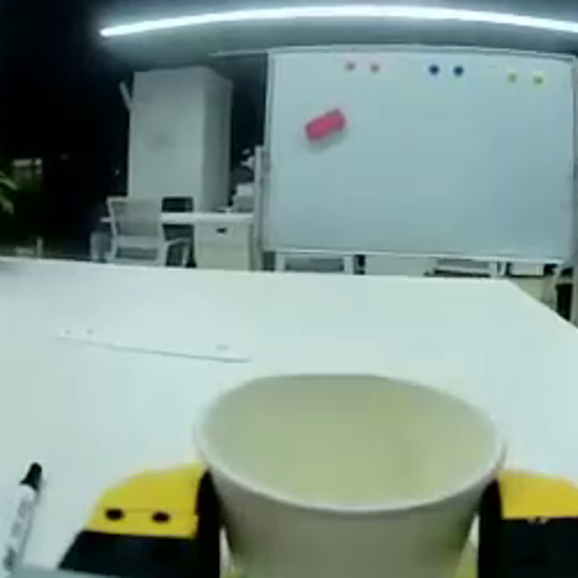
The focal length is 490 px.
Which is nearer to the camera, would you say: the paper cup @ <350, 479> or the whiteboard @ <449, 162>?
the paper cup

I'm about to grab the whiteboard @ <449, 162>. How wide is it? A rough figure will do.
roughly 0.58 metres

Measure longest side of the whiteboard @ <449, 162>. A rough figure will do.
roughly 0.88 metres

